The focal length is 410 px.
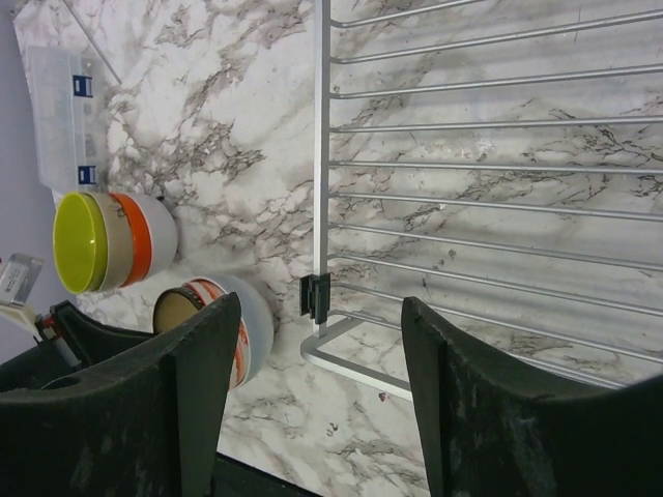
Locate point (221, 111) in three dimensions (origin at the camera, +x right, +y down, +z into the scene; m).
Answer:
(-0.121, -0.149, 0.431)

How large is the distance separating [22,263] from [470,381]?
388 mm

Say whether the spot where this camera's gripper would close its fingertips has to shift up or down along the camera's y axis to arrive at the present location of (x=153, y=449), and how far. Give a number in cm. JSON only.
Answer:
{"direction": "down", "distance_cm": 2.0}

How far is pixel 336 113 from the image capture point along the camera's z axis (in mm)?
347

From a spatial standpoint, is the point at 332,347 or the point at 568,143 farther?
the point at 332,347

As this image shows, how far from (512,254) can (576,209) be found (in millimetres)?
50

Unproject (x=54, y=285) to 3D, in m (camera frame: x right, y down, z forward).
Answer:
(-0.529, 0.064, 0.758)

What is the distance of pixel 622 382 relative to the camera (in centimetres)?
26.1

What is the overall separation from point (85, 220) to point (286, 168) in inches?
9.98

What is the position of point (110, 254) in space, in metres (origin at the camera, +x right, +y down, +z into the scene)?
(-0.236, 0.003, 0.424)

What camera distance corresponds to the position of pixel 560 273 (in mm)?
268

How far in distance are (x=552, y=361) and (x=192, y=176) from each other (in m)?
0.414

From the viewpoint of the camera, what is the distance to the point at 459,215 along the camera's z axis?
0.989ft

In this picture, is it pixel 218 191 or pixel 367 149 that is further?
pixel 218 191

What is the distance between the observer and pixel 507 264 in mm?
288

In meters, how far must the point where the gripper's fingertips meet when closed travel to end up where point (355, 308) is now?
0.230

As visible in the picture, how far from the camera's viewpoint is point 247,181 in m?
0.428

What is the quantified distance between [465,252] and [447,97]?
0.113 m

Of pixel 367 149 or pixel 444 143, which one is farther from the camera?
pixel 367 149

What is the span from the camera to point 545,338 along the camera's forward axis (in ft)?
0.926

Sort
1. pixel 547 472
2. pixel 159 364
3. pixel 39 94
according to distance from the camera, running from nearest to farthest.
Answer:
1. pixel 547 472
2. pixel 159 364
3. pixel 39 94

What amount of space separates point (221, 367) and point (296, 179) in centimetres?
28.2

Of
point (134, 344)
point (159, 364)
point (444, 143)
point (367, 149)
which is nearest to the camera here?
point (159, 364)

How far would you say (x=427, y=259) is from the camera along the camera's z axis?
324mm

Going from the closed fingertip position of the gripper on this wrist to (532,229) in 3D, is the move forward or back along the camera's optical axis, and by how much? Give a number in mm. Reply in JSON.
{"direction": "forward", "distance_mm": 124}

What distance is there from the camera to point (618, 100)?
23.3 cm

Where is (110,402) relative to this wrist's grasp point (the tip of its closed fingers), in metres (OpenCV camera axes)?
(-0.031, 0.005, -0.083)
